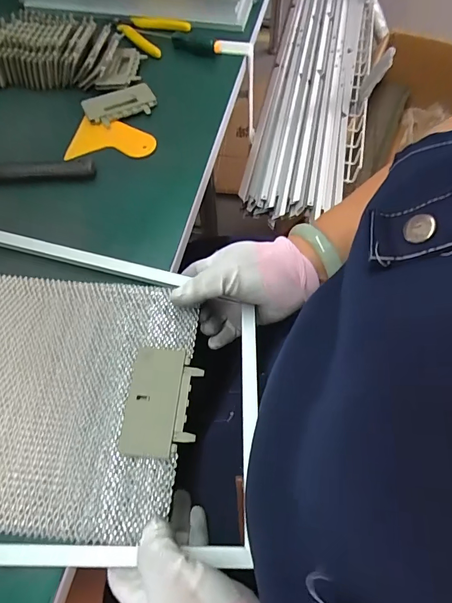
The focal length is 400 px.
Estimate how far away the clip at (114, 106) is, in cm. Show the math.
Edge pixels: (85, 116), (154, 95)
True size ≈ 8.9 cm
Size in pixels = √((154 - 85)² + (116 - 95)²) = 72 px
Distance = focal length · true size / size in pixels = 400 · 8.9 / 72 = 49.4 cm
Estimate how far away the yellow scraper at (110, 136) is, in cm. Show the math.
Edge pixels: (68, 146), (157, 144)
True size ≈ 10.5 cm
Size in pixels = √((157 - 68)² + (146 - 144)²) = 89 px
Distance = focal length · true size / size in pixels = 400 · 10.5 / 89 = 47.2 cm
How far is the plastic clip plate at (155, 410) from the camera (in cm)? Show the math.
Edge pixels: (168, 349), (154, 459)
True size ≈ 8.8 cm
Size in pixels = √((168 - 154)² + (459 - 349)²) = 111 px
Distance = focal length · true size / size in pixels = 400 · 8.8 / 111 = 31.7 cm
